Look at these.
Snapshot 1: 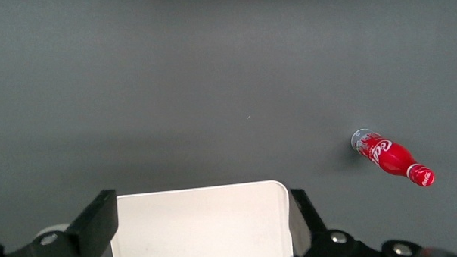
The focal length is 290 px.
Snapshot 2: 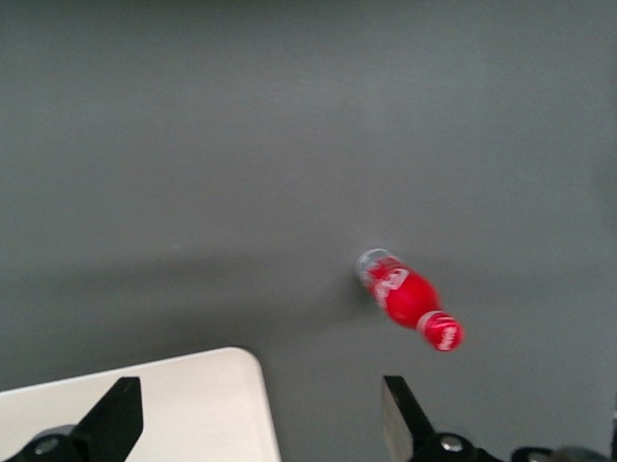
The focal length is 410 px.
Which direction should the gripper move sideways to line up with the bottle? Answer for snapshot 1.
right
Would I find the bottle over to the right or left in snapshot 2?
right
